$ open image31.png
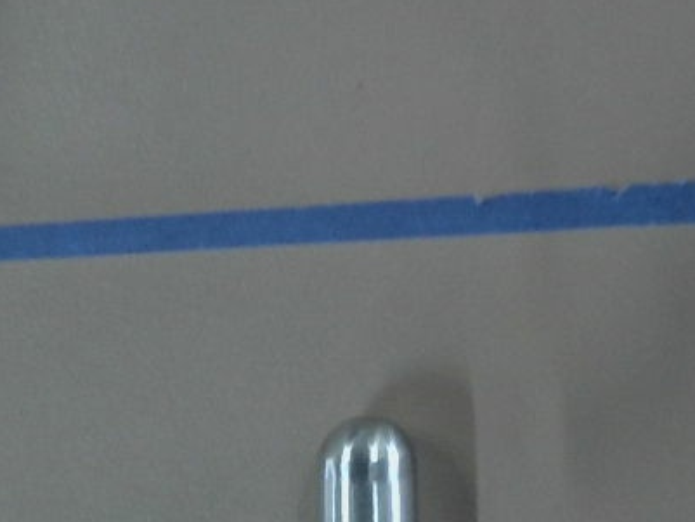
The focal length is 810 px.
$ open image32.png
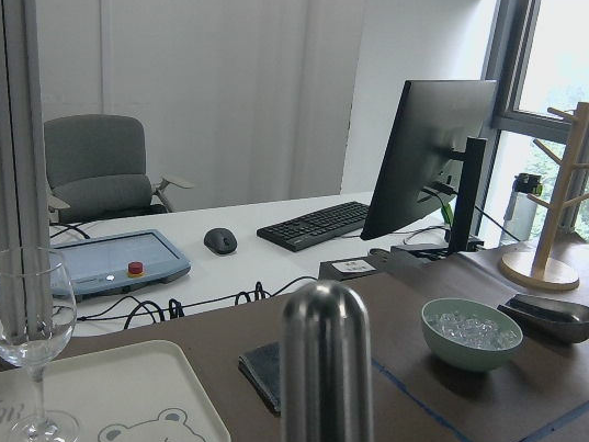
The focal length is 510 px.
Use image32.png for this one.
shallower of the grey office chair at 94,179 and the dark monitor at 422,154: the dark monitor
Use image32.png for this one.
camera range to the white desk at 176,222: 54.3 inches
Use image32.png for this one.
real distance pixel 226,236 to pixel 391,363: 25.4 inches
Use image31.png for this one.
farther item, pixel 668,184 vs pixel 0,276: pixel 0,276
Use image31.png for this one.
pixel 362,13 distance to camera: 8.4 inches
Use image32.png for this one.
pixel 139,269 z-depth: 39.9 inches
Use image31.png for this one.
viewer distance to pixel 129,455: 8.7 inches
